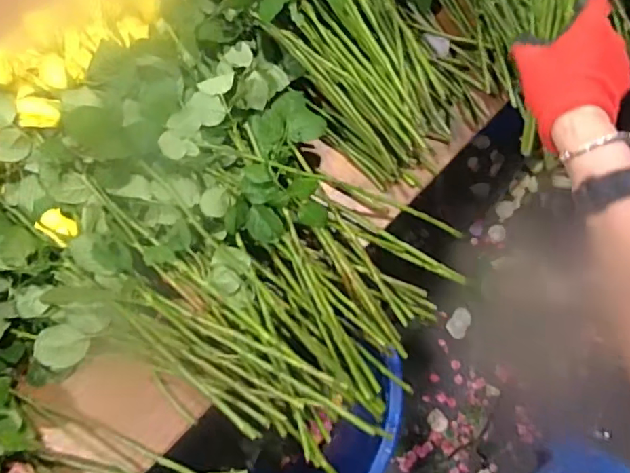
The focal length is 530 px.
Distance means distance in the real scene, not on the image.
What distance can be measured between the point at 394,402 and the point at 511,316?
720 mm

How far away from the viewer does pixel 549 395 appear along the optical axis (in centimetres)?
141.9

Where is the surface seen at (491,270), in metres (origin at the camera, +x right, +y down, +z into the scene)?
(0.488, 0.090, 1.491)

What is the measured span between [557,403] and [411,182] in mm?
990

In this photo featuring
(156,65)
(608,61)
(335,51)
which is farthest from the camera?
(335,51)

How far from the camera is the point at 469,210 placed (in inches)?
58.66

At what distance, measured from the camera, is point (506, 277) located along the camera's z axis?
147.5 cm

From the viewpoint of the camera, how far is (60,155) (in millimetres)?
573

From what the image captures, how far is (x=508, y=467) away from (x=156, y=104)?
1298 millimetres

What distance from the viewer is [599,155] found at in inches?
16.08

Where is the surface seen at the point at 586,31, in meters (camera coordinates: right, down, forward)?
(0.230, -0.174, 0.442)

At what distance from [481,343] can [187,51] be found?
1192 mm

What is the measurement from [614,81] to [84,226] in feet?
1.744

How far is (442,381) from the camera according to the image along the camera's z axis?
1.411 metres

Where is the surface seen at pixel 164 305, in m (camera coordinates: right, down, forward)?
(-0.170, 0.076, 0.608)

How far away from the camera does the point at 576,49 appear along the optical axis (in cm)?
44.5

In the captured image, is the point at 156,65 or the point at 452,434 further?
the point at 452,434

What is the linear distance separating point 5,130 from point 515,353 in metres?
1.336

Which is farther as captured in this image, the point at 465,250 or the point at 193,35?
the point at 465,250

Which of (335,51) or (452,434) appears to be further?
(452,434)

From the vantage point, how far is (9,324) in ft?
1.959

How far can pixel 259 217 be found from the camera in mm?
608

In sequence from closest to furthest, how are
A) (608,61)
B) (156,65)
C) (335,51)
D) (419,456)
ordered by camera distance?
1. (608,61)
2. (156,65)
3. (335,51)
4. (419,456)
